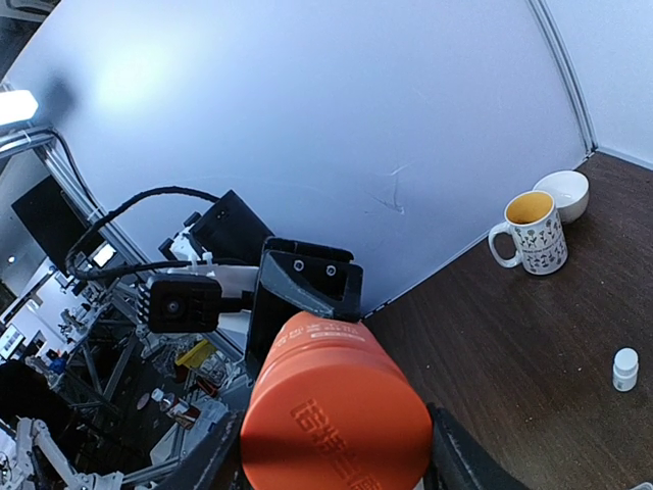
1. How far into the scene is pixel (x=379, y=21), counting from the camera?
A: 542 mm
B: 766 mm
A
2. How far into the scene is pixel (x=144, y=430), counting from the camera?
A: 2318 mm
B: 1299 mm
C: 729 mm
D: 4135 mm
A
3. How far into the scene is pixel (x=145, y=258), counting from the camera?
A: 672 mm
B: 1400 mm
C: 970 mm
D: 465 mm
A
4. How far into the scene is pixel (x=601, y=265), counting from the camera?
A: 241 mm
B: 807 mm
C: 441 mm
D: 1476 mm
C
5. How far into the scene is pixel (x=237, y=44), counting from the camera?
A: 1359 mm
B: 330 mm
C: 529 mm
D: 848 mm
C
